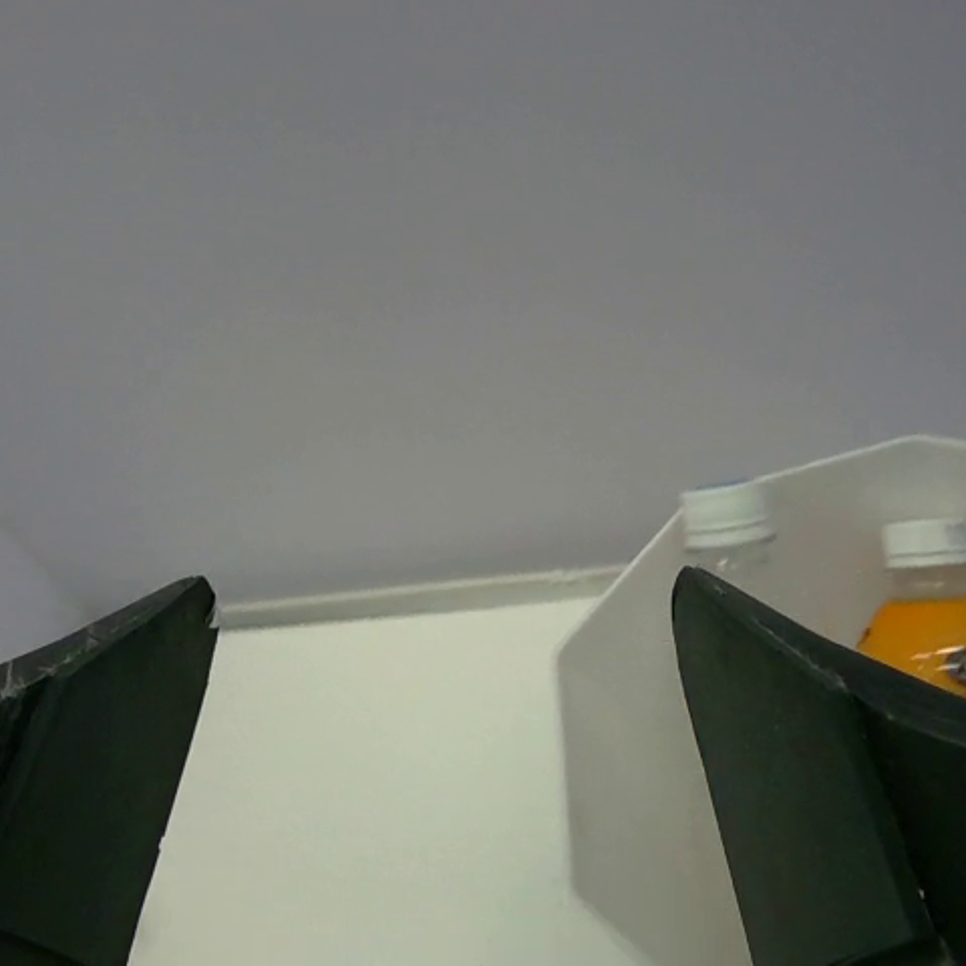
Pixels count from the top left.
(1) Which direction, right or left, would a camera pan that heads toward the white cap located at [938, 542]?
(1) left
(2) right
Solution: 2
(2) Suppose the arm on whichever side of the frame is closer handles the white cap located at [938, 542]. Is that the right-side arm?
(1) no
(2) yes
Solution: 2
